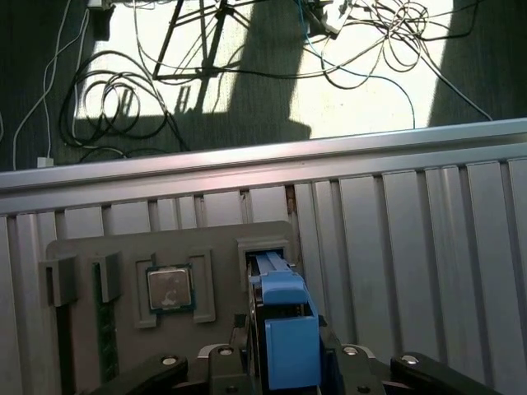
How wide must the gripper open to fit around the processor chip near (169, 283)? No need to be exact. 3 cm
